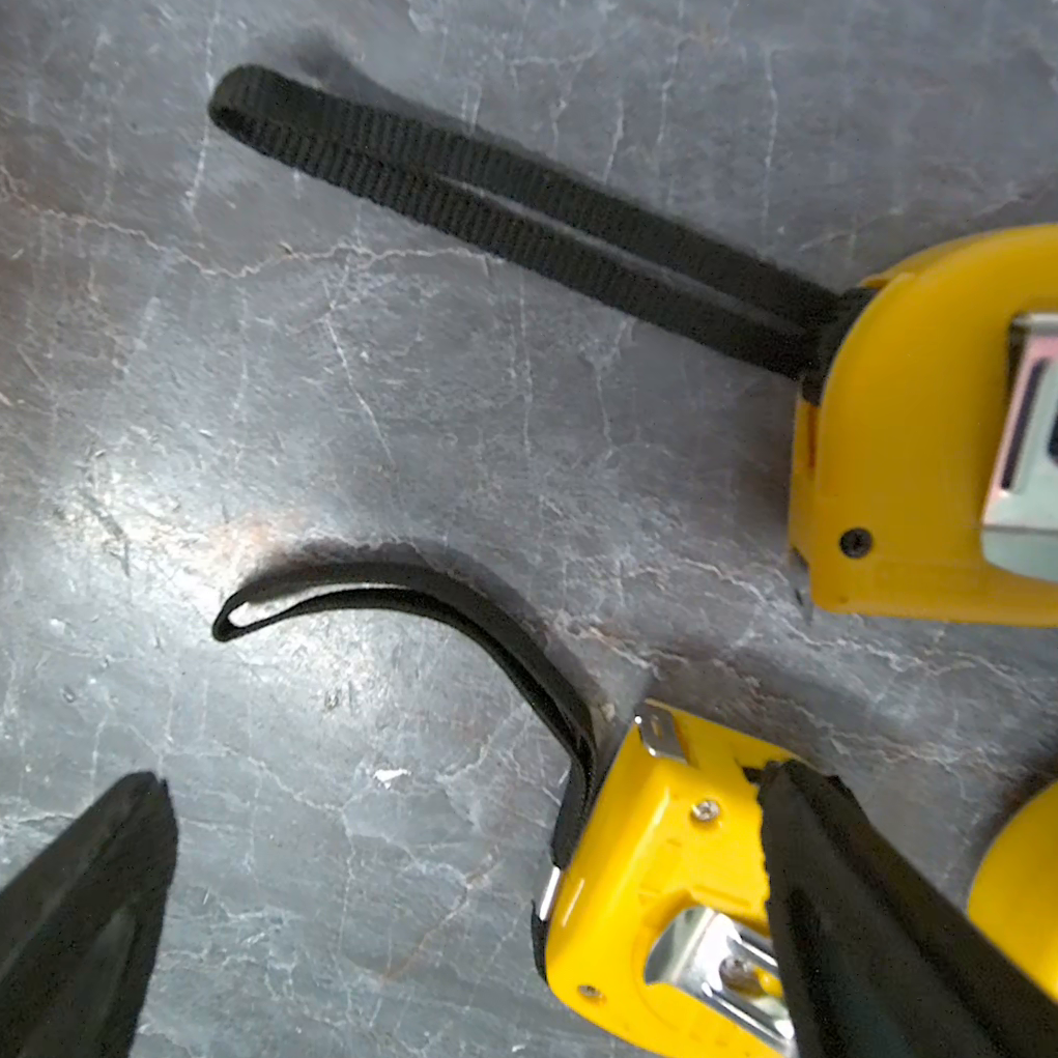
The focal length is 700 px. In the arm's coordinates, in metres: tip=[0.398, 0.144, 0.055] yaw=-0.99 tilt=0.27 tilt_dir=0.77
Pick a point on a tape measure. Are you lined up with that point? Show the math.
Tape measure: at (1036, 444)
Where the gripper would land: (477, 653)
Error right in the picture ≈ 0.077 m
Error up in the picture ≈ 0.049 m
Picture right, in the arm's axes = (cos(yaw), sin(yaw)) = (cos(-0.99), sin(-0.99)) = (0.549, -0.836)
Picture up, in the arm's axes = (-sin(yaw), cos(yaw)) = (0.836, 0.549)
Move = error right × picture right + error up × picture up = 0.077 × (0.549, -0.836) + 0.049 × (0.836, 0.549) = (0.083, -0.037) m
New position = tip + move = (0.398, 0.144) + (0.083, -0.037) = (0.481, 0.107) m
Distance to move = √(0.083² + (-0.037)²) = 0.091 m
Lined up (within 0.02 m)? 0.091 ≥ 0.02, so no
